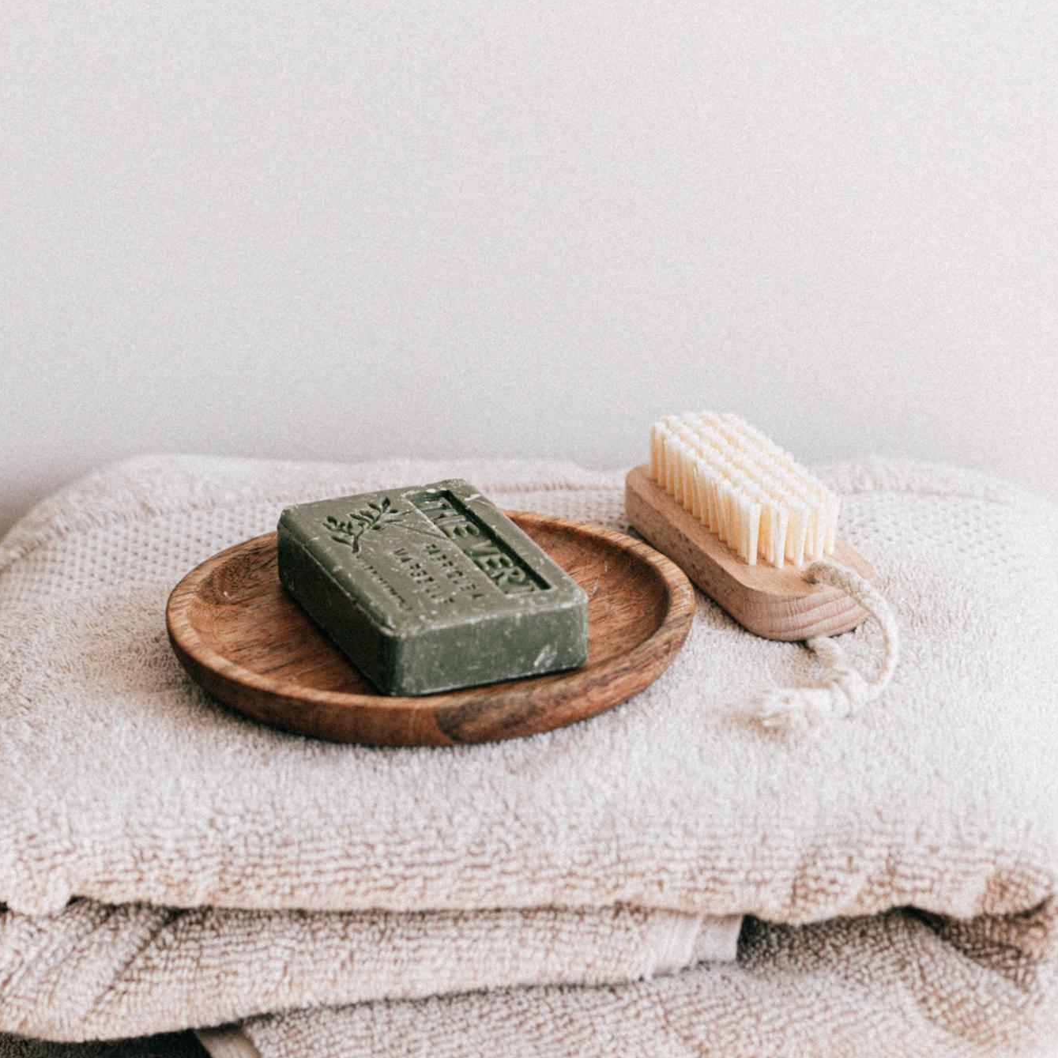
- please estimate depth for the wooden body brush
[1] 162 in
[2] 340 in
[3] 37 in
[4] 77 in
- [3]
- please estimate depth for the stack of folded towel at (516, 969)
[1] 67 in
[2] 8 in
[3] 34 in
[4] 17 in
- [3]
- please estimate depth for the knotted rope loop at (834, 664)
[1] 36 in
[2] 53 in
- [1]
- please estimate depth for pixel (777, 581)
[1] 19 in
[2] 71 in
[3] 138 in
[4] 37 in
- [4]
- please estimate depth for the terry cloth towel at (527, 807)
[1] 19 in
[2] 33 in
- [2]
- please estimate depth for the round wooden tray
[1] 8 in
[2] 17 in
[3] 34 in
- [3]
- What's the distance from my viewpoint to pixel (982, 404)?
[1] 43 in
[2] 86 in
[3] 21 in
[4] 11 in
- [1]
